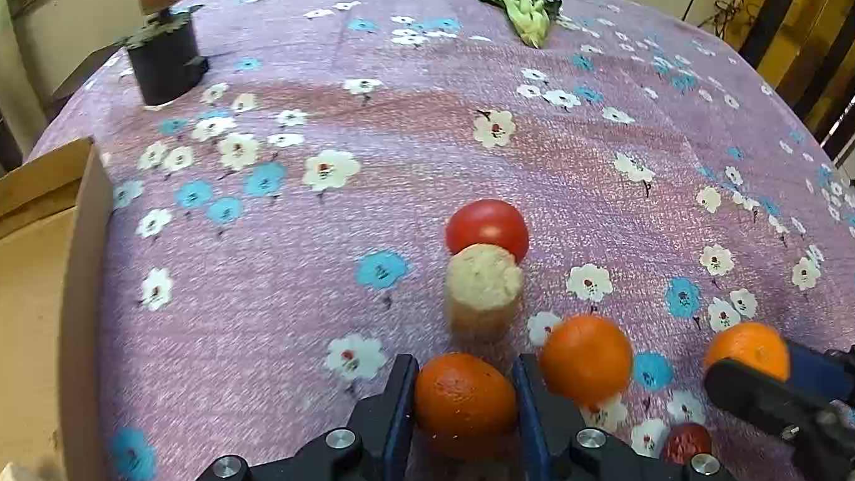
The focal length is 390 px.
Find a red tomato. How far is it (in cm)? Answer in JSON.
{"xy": [486, 227], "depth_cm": 14.4}
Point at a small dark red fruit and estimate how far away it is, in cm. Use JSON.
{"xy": [688, 443], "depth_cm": 11.5}
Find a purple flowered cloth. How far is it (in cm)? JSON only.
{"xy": [546, 156], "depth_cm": 20.3}
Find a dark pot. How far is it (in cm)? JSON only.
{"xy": [165, 56], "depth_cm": 17.6}
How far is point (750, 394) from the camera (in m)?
0.097
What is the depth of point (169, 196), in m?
0.158
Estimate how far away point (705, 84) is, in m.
0.348
